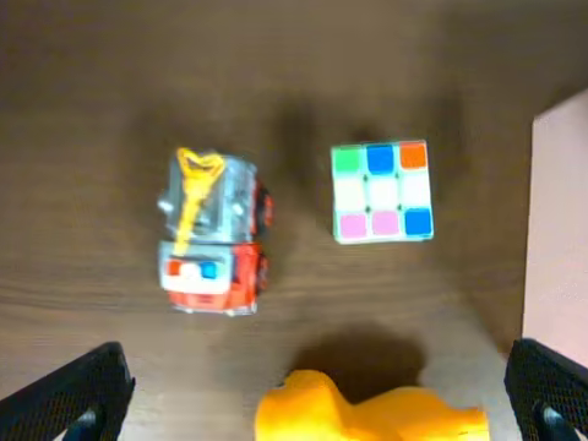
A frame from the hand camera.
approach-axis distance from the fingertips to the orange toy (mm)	94
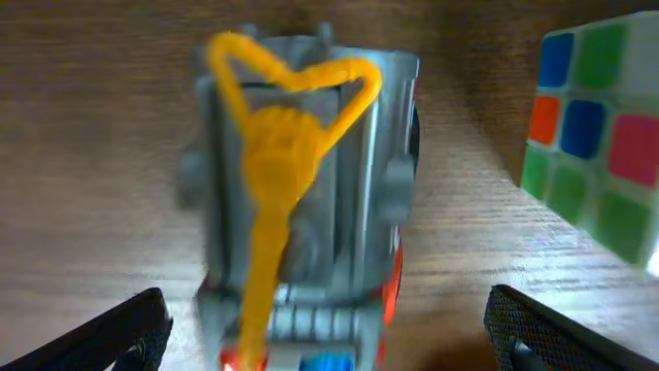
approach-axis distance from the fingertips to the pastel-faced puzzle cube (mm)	10
